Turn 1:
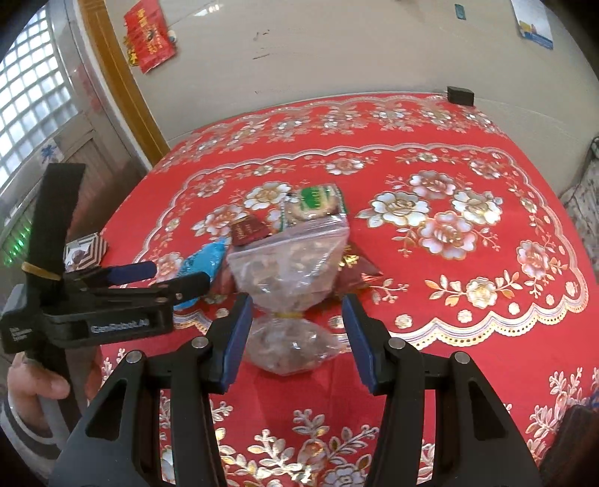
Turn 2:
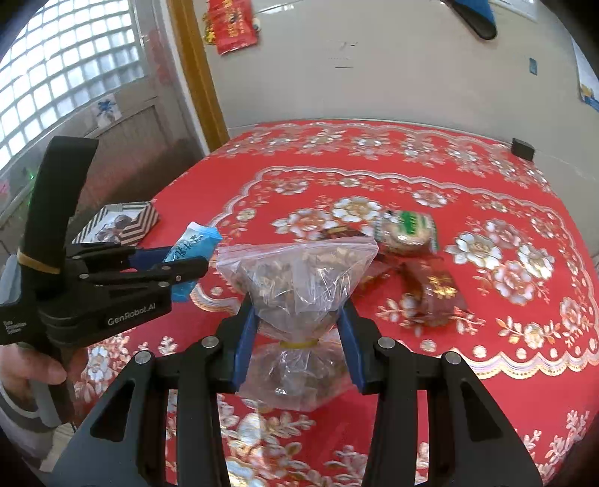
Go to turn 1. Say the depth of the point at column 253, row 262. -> About 15.6cm from the camera.
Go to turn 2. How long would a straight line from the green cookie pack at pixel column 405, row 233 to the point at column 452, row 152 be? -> Around 31.6cm.
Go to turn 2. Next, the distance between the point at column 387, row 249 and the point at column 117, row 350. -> I get 31.5cm.
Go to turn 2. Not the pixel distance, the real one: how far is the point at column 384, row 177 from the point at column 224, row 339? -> Around 32.1cm, point to point.
